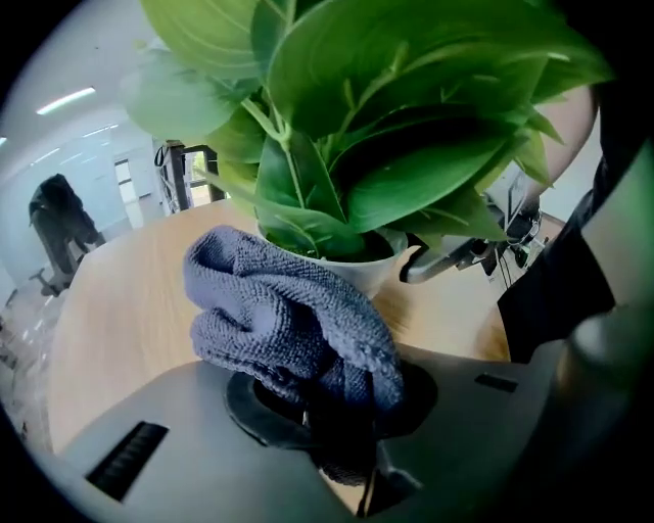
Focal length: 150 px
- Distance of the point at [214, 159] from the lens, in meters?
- 0.492 m
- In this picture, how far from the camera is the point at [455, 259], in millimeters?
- 112 mm
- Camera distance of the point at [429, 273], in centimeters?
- 11.7 cm
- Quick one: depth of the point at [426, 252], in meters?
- 0.118 m
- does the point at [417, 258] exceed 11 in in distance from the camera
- no
